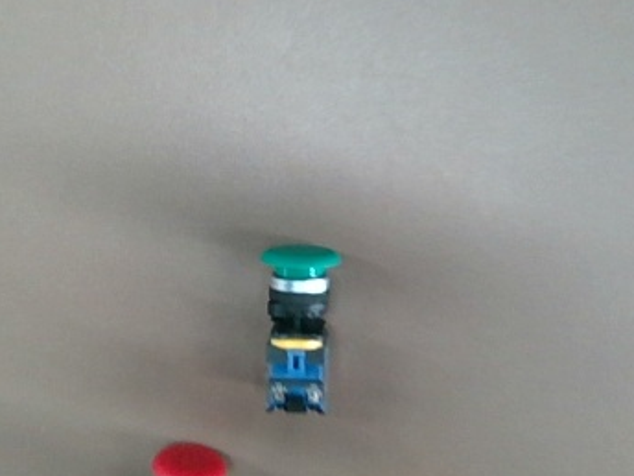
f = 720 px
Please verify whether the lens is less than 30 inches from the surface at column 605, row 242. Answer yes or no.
yes
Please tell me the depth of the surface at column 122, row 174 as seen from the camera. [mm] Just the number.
361
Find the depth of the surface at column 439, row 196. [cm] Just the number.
35.7
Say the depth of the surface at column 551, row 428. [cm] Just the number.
37.1
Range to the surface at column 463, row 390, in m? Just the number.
0.370
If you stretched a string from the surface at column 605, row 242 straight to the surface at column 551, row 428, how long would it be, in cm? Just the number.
9.9
